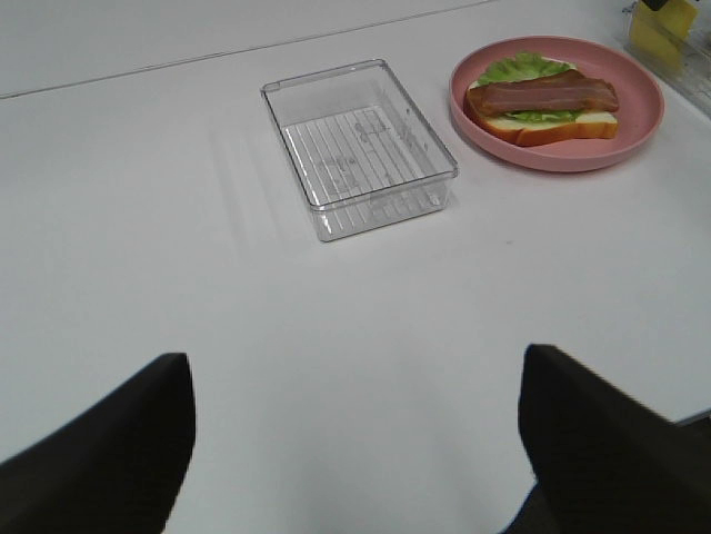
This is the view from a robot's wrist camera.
From this vantage point, how far off is the point at 263,288?
A. 44.5 cm
B. 28.6 cm
C. 18.3 cm
A
How much more depth does the point at 293,36 have than the point at 551,276?
A. 12.5 cm
B. 56.8 cm
C. 26.6 cm
D. 120.9 cm
C
Which one is deeper in the image, the point at 239,266 or the point at 617,95?
A. the point at 617,95
B. the point at 239,266
A
Camera-to-point at 612,33 range?
A. 36.0 cm
B. 18.9 cm
C. 68.7 cm
C
distance camera the point at 518,393
A. 113.4 cm
B. 196.4 cm
C. 37.8 cm
D. 65.5 cm
C
